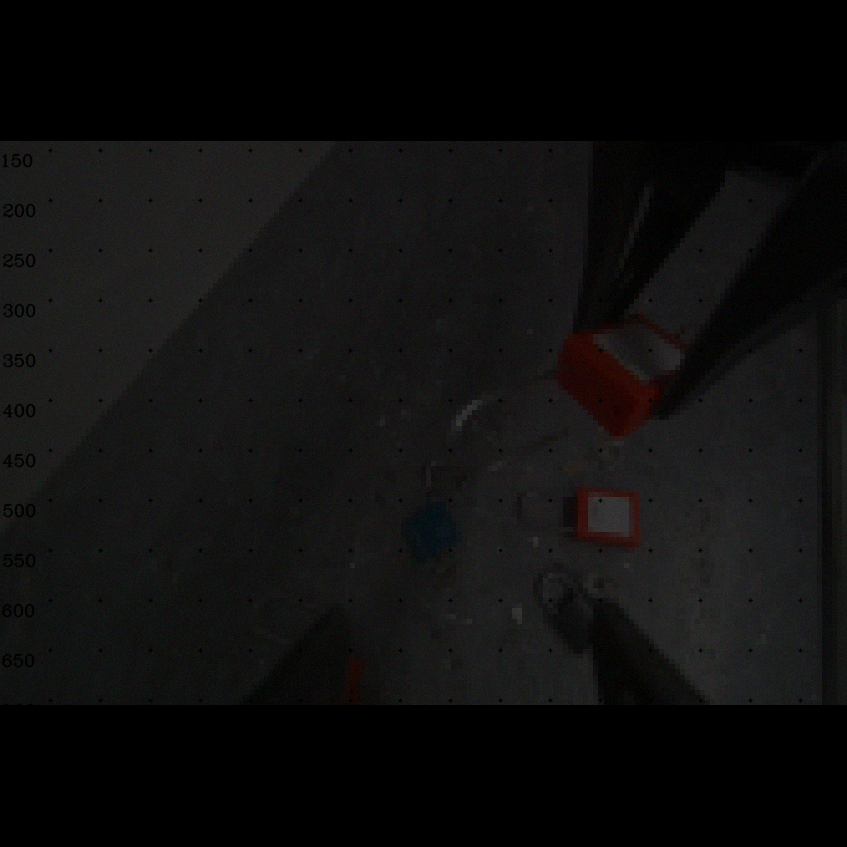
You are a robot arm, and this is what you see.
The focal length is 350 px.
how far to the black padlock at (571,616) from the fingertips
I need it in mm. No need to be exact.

It's 183 millimeters.

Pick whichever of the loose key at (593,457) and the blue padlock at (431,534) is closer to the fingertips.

The blue padlock is closer.

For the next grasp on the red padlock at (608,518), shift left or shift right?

That's right.

